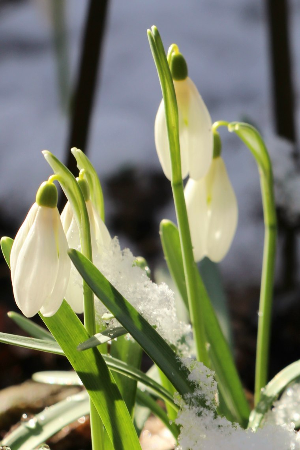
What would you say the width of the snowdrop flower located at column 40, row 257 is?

roughly 1.0 centimetres

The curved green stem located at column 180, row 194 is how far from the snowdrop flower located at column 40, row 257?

roughly 3.3 centimetres

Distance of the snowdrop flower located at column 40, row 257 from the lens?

roughly 12.3 centimetres

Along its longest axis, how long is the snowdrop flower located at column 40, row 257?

roughly 2.2 centimetres

